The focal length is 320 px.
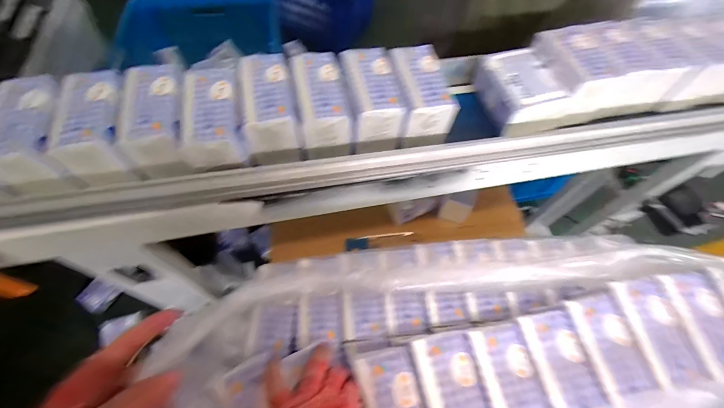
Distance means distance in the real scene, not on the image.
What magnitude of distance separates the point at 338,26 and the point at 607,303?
69.36 inches

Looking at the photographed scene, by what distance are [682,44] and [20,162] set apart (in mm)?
896

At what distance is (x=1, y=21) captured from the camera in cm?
66.1

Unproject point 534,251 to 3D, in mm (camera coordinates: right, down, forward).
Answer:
(264, 73, 487)

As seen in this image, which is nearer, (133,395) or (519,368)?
(133,395)

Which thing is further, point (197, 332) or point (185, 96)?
point (185, 96)

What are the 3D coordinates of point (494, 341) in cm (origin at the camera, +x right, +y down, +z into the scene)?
(14.7, 15.2, 35.3)

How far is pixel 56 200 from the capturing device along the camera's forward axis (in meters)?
0.351

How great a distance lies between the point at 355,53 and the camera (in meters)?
0.435

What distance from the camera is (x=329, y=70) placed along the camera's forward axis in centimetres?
41.9

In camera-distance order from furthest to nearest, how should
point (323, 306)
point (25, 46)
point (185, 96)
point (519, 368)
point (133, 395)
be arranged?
point (25, 46)
point (323, 306)
point (185, 96)
point (519, 368)
point (133, 395)

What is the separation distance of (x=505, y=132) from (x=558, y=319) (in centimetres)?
26.0

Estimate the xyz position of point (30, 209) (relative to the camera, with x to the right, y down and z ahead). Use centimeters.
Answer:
(-36.1, 0.6, 34.6)

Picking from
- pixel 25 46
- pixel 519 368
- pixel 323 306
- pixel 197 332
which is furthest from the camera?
pixel 25 46

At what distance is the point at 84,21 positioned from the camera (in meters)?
0.949

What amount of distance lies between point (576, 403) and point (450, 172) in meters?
0.305

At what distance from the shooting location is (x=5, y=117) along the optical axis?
14.15 inches

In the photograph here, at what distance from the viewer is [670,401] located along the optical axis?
0.328 metres

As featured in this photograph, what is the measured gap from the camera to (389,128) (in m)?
0.413

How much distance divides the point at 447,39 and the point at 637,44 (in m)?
0.337

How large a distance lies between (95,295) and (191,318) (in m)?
1.121

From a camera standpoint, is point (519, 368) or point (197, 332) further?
point (519, 368)

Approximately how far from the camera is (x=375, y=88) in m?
0.399
